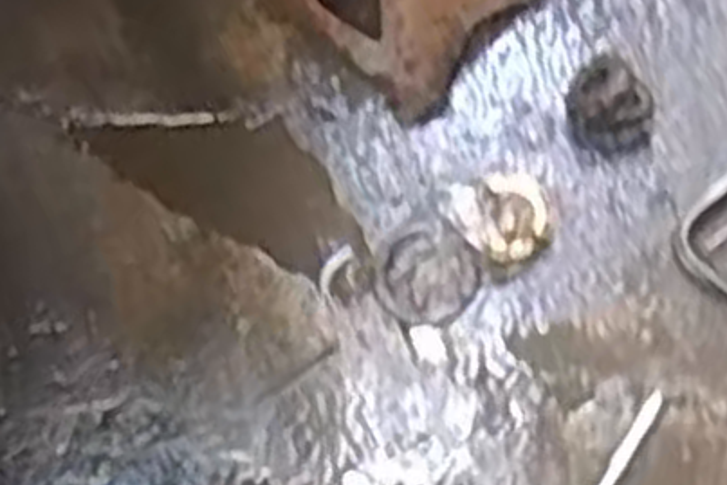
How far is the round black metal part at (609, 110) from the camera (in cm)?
118.1
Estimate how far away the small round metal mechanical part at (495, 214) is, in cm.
117.1
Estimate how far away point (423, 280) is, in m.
1.170
